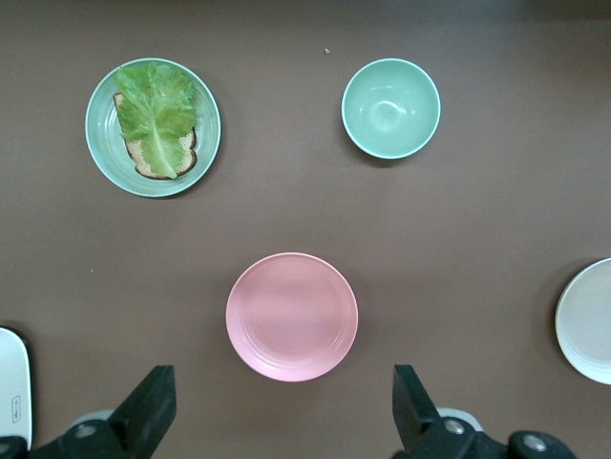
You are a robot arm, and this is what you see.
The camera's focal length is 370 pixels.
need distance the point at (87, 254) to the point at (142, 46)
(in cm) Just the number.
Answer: 32.9
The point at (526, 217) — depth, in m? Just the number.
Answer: 0.558
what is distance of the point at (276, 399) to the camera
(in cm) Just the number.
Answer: 58.7
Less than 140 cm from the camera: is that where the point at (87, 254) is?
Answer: yes
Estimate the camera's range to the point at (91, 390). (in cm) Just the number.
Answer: 59.0
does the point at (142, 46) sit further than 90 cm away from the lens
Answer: no
